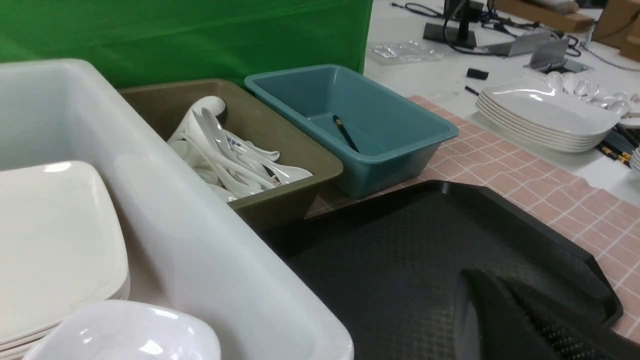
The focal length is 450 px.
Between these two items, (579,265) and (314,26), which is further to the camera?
(314,26)

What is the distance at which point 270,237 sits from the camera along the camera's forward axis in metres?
0.55

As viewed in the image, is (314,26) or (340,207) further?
(314,26)

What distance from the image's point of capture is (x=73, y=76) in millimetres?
522

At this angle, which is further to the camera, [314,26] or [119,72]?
[314,26]

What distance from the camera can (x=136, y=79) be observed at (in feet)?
2.01

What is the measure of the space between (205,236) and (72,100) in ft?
0.98

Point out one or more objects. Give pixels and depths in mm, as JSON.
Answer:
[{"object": "tray", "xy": [400, 240], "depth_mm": 586}]

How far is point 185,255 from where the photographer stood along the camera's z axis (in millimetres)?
399

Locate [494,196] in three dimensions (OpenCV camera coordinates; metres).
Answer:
(0.254, 0.016, 0.668)

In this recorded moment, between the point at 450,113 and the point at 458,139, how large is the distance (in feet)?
0.48

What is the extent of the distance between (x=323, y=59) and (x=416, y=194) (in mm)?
322

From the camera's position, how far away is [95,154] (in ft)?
1.74

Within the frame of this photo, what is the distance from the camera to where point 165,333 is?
347 mm

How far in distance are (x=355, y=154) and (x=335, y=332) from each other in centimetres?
34.2

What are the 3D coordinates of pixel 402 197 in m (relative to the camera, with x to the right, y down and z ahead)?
(0.121, 0.017, 0.674)

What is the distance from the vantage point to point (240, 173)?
0.56 metres

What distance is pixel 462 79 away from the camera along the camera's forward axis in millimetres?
1272
